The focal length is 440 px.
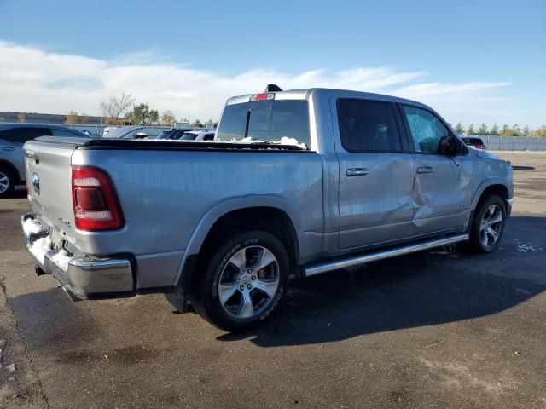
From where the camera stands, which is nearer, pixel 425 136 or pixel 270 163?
pixel 270 163

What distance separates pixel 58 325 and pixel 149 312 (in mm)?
743

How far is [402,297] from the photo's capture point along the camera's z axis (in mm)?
4398

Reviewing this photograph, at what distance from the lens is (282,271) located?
12.2ft

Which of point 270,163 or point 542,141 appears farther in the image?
point 542,141

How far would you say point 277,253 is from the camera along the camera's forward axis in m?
3.64

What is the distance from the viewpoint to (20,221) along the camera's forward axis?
7605 millimetres

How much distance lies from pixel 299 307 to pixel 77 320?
1.95 m

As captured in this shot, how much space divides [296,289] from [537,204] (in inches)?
350

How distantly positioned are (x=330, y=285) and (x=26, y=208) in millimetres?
7077

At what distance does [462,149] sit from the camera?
17.5 feet

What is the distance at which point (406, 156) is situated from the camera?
4617mm

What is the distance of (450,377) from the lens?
117 inches

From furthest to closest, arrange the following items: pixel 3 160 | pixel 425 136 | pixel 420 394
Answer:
pixel 3 160, pixel 425 136, pixel 420 394

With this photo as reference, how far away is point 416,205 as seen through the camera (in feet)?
15.6

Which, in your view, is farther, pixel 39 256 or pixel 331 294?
pixel 331 294

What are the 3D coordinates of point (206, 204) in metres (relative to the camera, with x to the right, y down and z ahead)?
(-0.47, 0.00, 3.15)

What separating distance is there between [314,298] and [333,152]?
1.45m

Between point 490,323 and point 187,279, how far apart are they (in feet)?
8.69

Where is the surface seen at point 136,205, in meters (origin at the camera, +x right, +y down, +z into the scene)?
(-0.88, 0.01, 2.86)

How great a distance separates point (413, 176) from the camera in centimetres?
467

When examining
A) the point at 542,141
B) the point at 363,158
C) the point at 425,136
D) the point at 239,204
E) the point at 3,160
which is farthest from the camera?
the point at 542,141

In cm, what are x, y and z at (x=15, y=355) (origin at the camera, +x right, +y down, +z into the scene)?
(-184, 108, 316)
